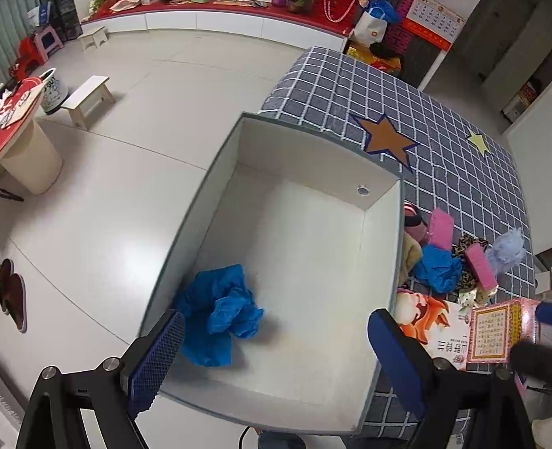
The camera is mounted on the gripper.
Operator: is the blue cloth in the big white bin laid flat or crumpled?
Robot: It's crumpled up in a loose bunch.
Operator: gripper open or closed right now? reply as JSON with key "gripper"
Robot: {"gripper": "open"}
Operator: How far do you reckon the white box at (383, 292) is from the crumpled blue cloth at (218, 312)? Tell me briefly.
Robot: Around 16.1 centimetres, point to point.
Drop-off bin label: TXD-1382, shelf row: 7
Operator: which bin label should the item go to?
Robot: It should go to the bin labelled TXD-1382.
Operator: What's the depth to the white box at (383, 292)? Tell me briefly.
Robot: Around 22.3 centimetres.
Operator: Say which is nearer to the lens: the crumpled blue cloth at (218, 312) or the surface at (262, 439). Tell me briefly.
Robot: I'd say the crumpled blue cloth at (218, 312).
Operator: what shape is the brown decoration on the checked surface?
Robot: five-pointed star
